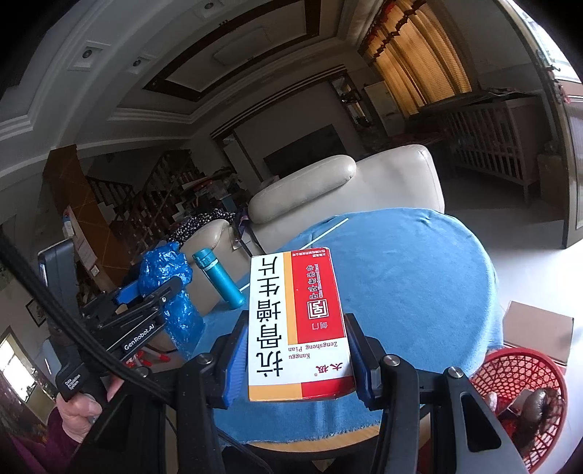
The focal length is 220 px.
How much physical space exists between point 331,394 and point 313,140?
4.958 m

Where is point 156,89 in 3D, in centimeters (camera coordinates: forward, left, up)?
(208.7, 199.9, 242.0)

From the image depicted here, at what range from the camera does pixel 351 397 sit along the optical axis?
0.958 ft

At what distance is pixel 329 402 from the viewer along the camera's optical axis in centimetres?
30.2

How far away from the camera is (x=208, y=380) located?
0.069 meters

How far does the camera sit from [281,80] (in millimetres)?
3695

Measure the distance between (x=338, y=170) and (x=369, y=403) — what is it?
0.947 meters

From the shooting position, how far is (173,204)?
3.450 meters

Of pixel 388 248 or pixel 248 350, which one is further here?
pixel 388 248

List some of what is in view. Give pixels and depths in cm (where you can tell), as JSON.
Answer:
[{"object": "blue bag", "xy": [164, 270], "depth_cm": 22.0}, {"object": "red mesh basket", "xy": [521, 394]}, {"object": "white straw", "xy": [328, 232], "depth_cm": 89.4}, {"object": "cardboard box", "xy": [539, 335]}]

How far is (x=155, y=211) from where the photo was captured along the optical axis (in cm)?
299.5

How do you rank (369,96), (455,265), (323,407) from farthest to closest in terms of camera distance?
(369,96) → (455,265) → (323,407)

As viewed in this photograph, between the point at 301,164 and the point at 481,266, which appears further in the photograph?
the point at 301,164

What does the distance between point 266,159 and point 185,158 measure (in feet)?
5.990

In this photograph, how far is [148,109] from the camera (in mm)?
2428

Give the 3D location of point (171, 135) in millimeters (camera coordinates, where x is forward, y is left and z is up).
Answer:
(3621, 2544, 2507)

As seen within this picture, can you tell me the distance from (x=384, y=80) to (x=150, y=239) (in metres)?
5.126

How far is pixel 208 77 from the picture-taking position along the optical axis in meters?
2.667
